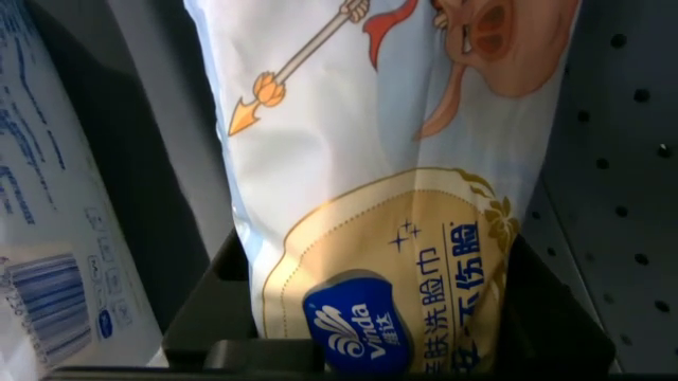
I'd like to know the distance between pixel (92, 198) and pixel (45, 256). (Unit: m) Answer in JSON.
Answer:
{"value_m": 0.045}
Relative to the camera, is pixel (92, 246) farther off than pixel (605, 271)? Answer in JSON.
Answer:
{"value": false}
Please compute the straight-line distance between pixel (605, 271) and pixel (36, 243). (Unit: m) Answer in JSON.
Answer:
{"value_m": 0.258}
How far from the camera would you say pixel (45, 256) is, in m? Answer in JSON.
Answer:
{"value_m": 0.096}
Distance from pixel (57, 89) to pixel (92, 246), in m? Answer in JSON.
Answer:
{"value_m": 0.070}
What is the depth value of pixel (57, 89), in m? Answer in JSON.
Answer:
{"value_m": 0.142}
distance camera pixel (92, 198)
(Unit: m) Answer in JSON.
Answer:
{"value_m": 0.136}
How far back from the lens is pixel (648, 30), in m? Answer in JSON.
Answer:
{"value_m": 0.142}
